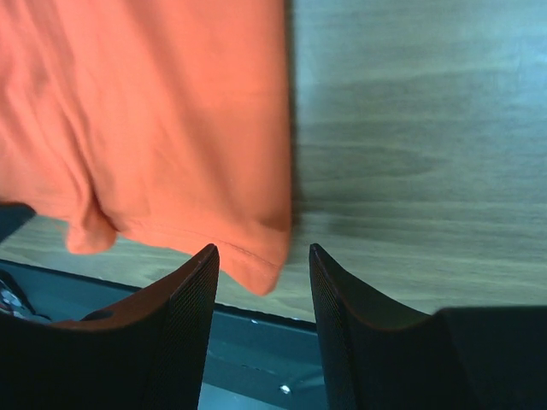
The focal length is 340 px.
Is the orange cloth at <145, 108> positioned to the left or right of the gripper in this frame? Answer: left
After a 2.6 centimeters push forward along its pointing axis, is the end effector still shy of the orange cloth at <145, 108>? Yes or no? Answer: Yes
